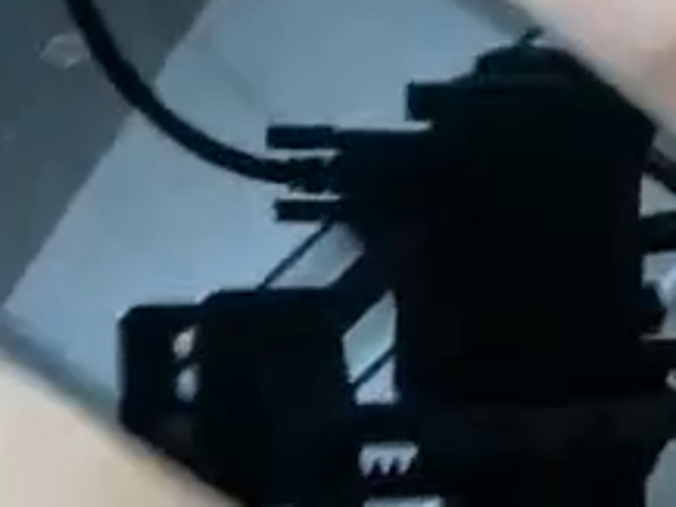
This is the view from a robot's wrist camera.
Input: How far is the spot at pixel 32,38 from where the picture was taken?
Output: 13.7 cm.
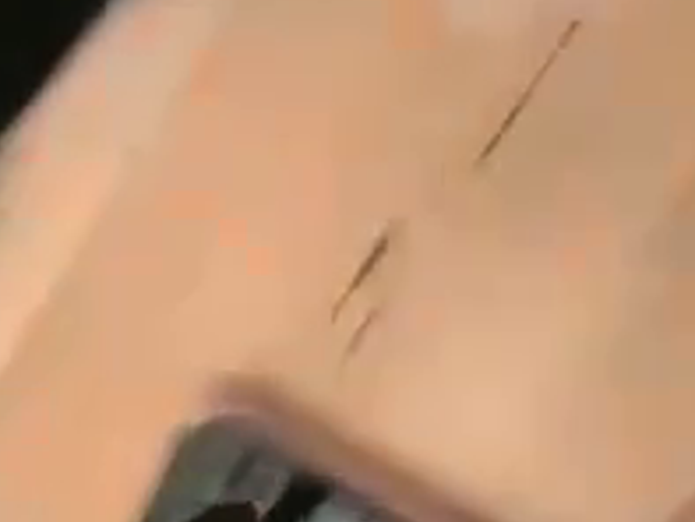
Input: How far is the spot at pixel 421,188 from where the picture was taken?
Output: 21.7 cm.
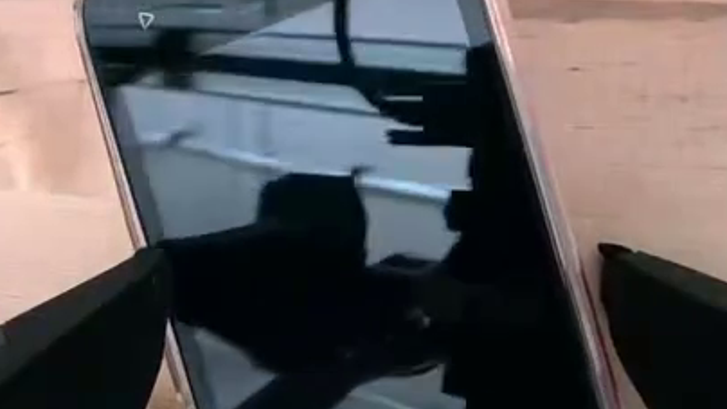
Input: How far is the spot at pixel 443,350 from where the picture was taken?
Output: 9.5 cm.
